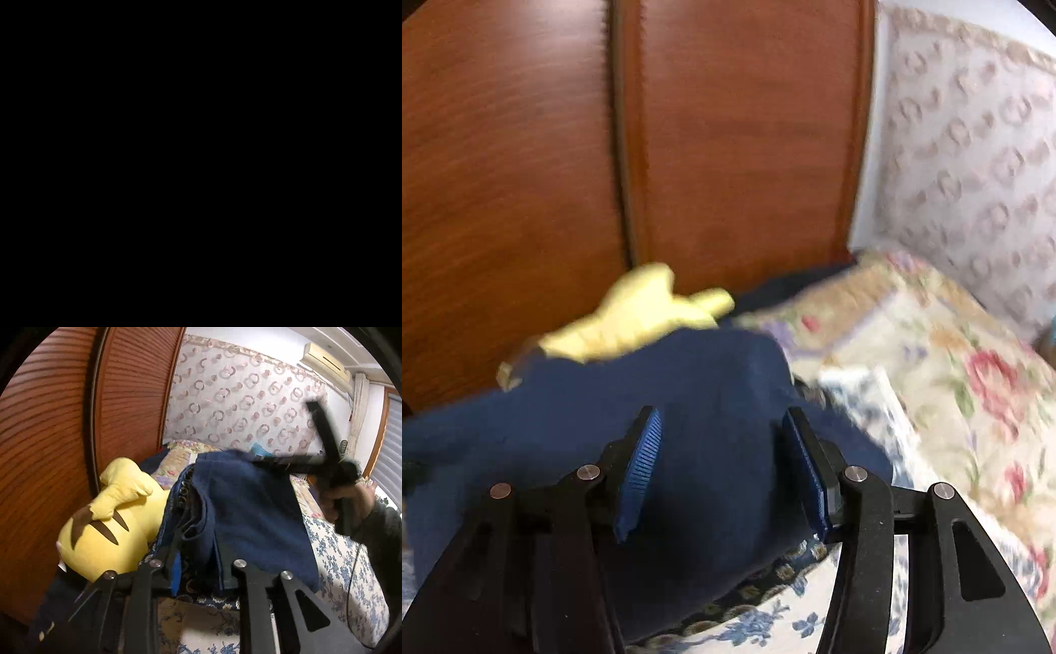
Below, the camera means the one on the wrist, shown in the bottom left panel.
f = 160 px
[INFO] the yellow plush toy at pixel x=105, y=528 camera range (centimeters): 28
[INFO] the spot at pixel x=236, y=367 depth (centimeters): 135
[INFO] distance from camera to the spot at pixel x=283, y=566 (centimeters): 12
